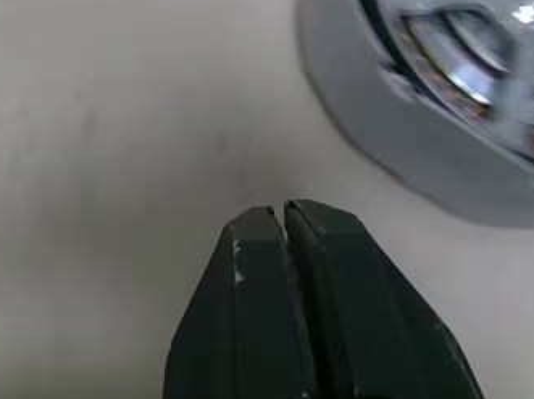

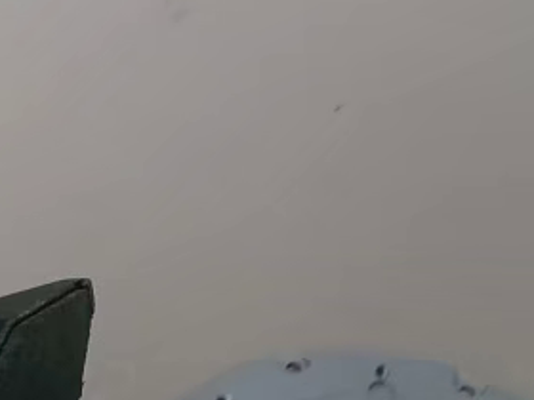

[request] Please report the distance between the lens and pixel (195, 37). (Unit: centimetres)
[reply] 28.7
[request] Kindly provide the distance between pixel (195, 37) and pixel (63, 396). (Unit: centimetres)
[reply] 21.5
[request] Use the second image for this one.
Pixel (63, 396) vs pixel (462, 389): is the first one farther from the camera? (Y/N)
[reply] N
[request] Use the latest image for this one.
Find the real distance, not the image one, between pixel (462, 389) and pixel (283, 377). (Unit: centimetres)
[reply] 3.6
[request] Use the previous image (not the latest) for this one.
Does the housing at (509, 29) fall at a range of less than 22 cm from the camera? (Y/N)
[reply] Y
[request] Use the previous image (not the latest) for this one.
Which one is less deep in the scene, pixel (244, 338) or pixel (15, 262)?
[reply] pixel (244, 338)
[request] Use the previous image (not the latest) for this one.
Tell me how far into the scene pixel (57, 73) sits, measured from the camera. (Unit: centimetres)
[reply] 12.5
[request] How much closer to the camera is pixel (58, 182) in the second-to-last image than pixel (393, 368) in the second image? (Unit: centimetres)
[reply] 3.8
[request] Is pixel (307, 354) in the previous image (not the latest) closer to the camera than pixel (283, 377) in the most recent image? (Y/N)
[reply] Y
